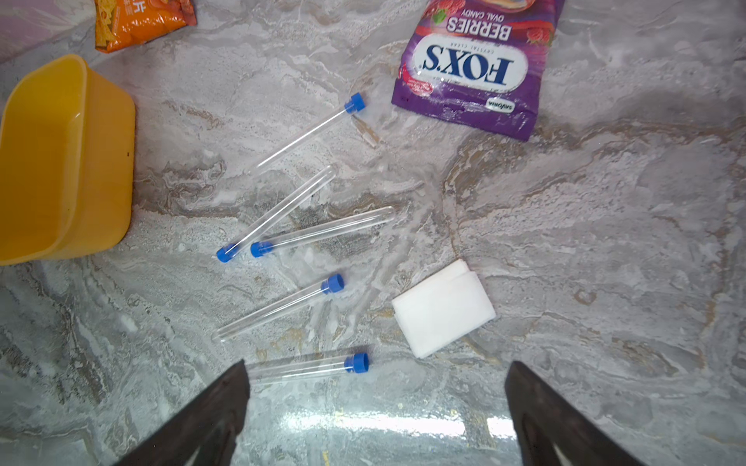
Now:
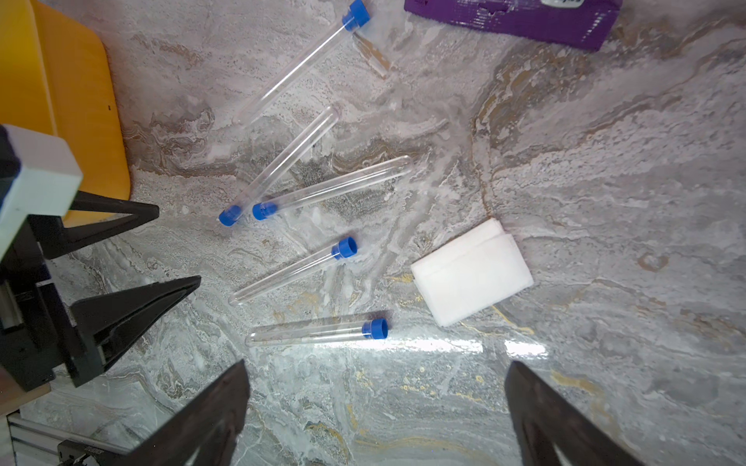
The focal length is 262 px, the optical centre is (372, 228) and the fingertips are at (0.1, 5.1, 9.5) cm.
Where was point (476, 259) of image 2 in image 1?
[448, 295]
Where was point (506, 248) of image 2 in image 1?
[472, 284]
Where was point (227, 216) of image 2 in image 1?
[225, 253]
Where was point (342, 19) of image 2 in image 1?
[344, 105]
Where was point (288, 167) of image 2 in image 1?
[287, 212]
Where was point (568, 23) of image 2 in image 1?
[505, 122]
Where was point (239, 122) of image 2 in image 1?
[249, 173]
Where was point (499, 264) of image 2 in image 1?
[467, 299]
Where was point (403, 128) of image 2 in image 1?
[388, 186]
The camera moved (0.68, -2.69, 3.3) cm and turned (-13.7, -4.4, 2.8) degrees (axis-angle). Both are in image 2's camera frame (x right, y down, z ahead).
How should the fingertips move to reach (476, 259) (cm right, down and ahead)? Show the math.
Match in image 1: (448, 295)
Lens distortion: small, but non-square pixels can throw off triangulation
Depth ≈ 19.6 cm
Right of the camera = (x - centre x) * depth / focal length = (476 - 372) * 19.6 / 262 = 7.8 cm
Down from the camera = (y - centre y) * depth / focal length = (259 - 228) * 19.6 / 262 = 2.3 cm
From the fingertips = (right, down, depth) - fingertips = (7.8, 2.3, 19.6) - (0.1, 5.1, 9.5) = (7.7, -2.8, 10.1) cm
Would closing now pinch that exact spot? no
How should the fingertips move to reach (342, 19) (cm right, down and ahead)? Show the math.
Match in image 1: (344, 105)
Lens distortion: small
Corrected for the turn = (344, 105) rotated by (13.7, 4.4, -2.8) degrees = (353, 20)
Disparity in x = 353 - 342 = 11 px
Pixels from centre = 353 - 372 = -19 px
Depth = (focal length * move right - pixels from centre * move ahead) / disparity = (262 * 0.68 - (-19) * 3.3) / 11 = (178.16 - (-62.7)) / 11 = 240.86 / 11 = 21.9 cm
Right of the camera ≈ -2.6 cm
Down from the camera ≈ -16.3 cm
From the fingertips = (right, down, depth) - fingertips = (-2.6, -16.3, 21.9) - (0.1, 5.1, 9.5) = (-2.7, -21.4, 12.4) cm
Would closing now pinch that exact spot? no
